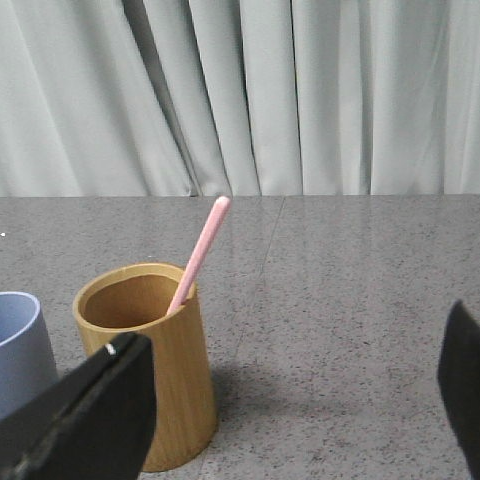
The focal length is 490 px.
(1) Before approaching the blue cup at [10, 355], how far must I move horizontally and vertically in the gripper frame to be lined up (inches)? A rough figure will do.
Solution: left: 8, then down: 5
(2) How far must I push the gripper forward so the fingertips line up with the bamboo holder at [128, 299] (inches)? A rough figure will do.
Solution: 9
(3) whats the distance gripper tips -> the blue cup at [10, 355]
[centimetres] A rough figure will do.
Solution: 30
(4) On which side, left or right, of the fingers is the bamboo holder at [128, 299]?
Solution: left
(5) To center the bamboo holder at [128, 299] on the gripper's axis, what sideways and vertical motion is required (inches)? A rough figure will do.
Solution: left: 5, then down: 4
